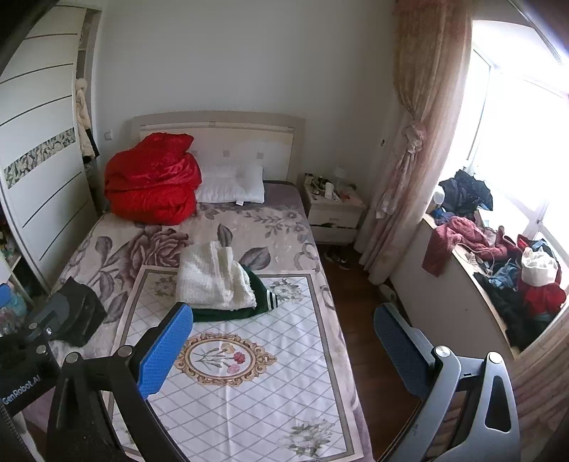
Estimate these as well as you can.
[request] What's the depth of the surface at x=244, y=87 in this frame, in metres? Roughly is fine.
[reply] 1.68 m
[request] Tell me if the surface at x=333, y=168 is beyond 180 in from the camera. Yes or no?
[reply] no
